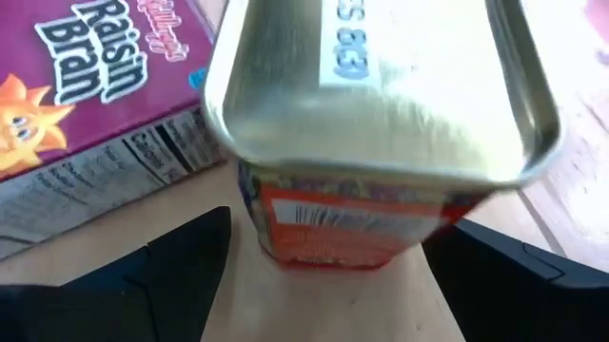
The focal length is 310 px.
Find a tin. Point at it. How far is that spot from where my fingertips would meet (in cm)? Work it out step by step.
Where the fingertips would meet: pixel (332, 221), depth ≈ 10.9 cm
Tin: pixel (382, 123), depth ≈ 4.5 cm
Forward = object depth - fingertip depth = 4.5 - 10.9 = -6.4 cm
Right of the fingertips ≈ 0.1 cm
Down from the fingertips ≈ -2.5 cm
Total distance = sqrt(forward^2 + right^2 + down^2) = sqrt((-6.4)^2 + 0.1^2 + (-2.5)^2) = 6.9 cm
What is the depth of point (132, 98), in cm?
9.0
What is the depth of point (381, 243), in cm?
7.6
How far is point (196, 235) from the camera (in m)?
0.081
